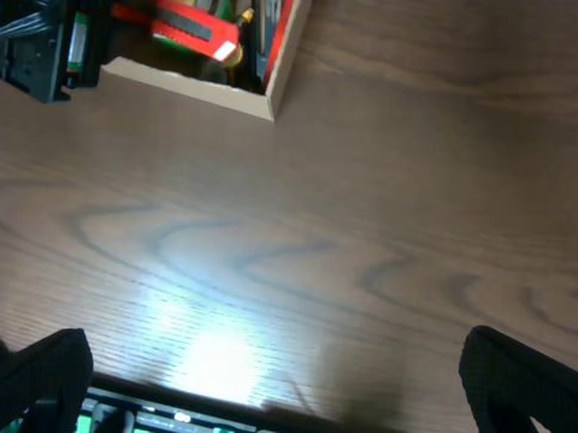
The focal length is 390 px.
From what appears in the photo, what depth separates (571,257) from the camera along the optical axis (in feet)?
1.388

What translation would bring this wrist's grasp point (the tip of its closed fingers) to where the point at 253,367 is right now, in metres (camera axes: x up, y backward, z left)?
(-0.132, -0.334, 0.035)

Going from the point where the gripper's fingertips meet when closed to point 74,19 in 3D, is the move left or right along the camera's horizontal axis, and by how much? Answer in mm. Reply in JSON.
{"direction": "left", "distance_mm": 98}

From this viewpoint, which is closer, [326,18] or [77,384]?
[77,384]

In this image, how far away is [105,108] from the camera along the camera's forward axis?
1.371 ft

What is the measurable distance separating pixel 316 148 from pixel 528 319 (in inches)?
11.47

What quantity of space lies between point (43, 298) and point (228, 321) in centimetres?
21.1

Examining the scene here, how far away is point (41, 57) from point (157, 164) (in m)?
0.241

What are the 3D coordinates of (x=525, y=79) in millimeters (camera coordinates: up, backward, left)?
(143, -416, -248)

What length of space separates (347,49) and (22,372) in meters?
0.417

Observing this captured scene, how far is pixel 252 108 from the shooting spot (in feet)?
1.288

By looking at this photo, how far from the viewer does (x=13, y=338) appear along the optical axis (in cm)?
42.9

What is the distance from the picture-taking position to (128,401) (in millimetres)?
412

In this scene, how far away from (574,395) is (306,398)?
403mm

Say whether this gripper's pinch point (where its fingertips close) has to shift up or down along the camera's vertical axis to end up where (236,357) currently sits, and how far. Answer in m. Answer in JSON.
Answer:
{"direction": "down", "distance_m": 0.122}

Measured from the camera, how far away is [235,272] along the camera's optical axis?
1.394ft

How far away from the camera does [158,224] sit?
423mm

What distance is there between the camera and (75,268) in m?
0.426

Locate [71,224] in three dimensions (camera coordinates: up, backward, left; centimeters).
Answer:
(-0.9, -42.3, 24.2)

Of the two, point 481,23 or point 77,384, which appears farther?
point 481,23

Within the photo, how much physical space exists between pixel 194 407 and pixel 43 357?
1.317 feet

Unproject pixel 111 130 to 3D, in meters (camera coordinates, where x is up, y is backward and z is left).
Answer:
(0.094, -0.419, 0.195)

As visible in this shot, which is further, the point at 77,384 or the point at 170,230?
the point at 170,230

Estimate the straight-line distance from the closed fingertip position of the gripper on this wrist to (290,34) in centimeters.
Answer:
30.9

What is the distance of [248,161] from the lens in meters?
0.420
